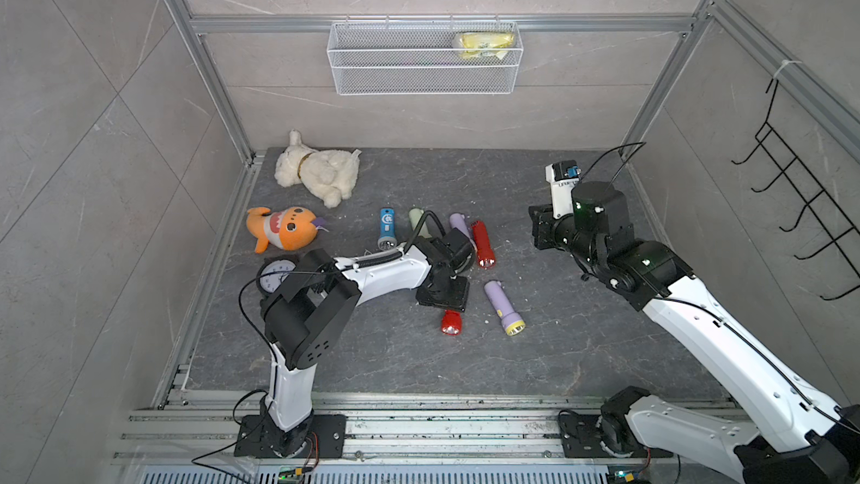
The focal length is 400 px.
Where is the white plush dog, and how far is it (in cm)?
(332, 175), 104.4 cm
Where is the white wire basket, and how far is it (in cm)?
(452, 57), 91.8 cm
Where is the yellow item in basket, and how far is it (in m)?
(479, 43), 0.861 m
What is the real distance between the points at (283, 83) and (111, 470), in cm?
88.8
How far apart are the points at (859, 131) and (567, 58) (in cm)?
56.5
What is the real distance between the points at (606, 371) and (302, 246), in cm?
73.4
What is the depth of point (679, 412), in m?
0.58
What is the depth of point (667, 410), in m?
0.59
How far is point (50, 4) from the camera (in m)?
0.61
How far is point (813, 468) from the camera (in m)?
0.36
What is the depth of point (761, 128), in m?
0.79
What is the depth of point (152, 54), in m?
0.84
